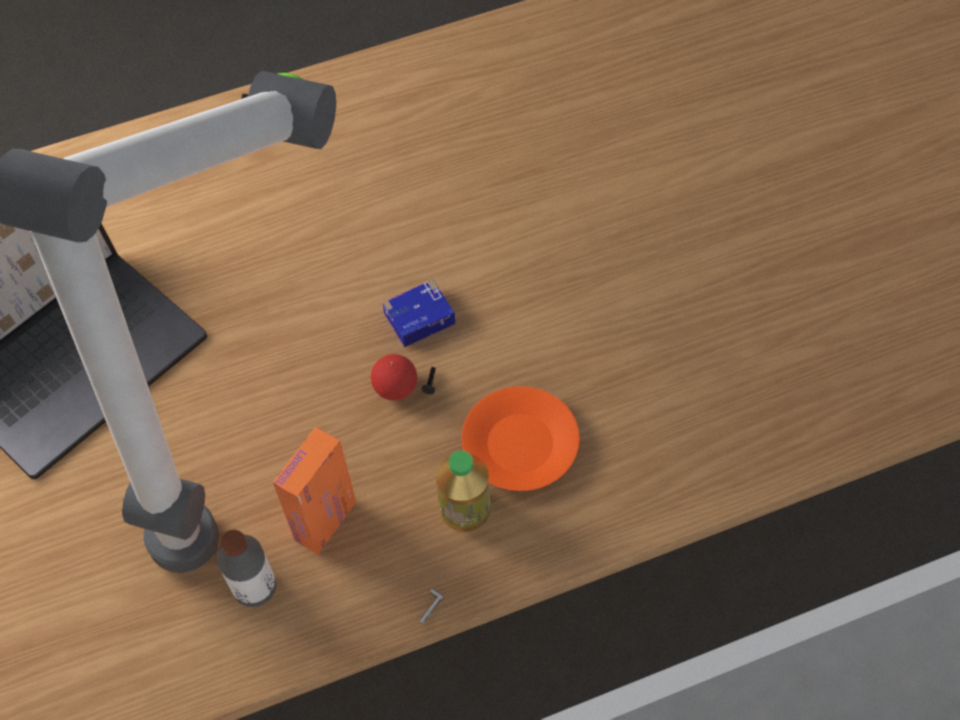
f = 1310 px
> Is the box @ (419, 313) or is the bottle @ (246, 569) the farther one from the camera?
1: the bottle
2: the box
2
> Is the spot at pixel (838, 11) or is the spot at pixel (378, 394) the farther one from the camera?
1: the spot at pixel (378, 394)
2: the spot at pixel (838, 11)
2
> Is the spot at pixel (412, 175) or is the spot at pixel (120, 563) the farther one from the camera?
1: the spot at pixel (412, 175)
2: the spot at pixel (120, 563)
1
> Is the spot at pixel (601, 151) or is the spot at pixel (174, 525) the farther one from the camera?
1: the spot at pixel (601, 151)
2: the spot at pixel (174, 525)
1
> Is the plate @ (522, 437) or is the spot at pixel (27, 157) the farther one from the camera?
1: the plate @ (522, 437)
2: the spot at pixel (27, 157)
1
